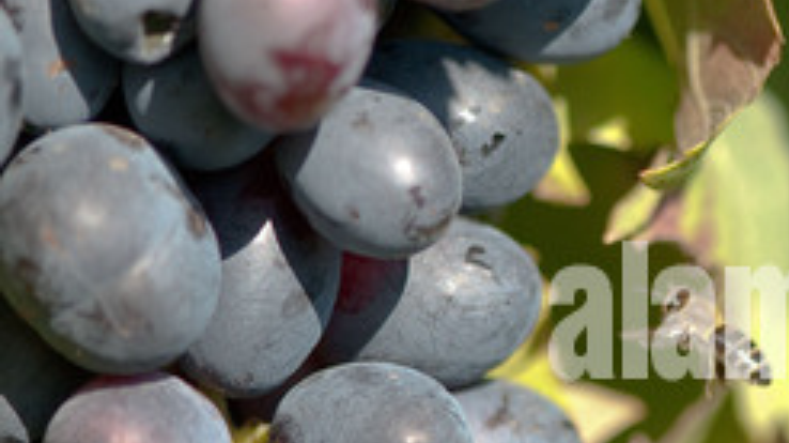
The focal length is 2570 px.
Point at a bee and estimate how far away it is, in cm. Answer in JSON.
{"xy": [713, 335], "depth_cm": 26.9}
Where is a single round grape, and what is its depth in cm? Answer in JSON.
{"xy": [290, 11], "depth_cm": 21.8}
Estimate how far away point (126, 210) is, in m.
0.222
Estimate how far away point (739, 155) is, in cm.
29.9
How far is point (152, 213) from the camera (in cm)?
22.4
